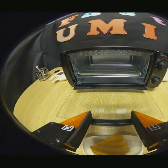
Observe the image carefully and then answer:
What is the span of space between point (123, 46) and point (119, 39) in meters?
0.508

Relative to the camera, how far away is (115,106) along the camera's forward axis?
0.204 metres

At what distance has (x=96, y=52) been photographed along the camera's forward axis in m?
0.221

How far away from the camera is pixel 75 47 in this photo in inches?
27.78

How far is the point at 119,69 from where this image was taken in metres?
0.276

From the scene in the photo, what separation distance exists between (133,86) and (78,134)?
23.9 cm

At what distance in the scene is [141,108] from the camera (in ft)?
0.527

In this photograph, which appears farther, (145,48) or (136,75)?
(136,75)

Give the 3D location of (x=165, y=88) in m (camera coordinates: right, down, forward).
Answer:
(0.335, 0.023, 0.176)

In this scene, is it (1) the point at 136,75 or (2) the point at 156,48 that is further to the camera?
(2) the point at 156,48

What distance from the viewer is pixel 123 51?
0.587 ft

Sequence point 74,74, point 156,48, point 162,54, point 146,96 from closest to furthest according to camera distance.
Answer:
point 162,54, point 146,96, point 74,74, point 156,48

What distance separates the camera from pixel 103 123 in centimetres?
13.6

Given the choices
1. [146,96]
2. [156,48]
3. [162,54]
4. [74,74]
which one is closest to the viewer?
[162,54]

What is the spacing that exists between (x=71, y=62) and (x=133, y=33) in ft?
2.077

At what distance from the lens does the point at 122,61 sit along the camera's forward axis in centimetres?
35.6

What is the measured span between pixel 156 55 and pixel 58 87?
0.445m

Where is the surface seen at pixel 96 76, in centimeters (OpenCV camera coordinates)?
(4.5, -3.1, 26.7)

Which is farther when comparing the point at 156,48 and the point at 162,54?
the point at 156,48

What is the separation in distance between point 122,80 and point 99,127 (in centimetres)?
19.6

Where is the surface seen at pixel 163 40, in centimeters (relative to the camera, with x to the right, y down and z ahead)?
(68.8, -53.7, 26.7)

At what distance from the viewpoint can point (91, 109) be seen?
0.221m

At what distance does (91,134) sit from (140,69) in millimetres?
312
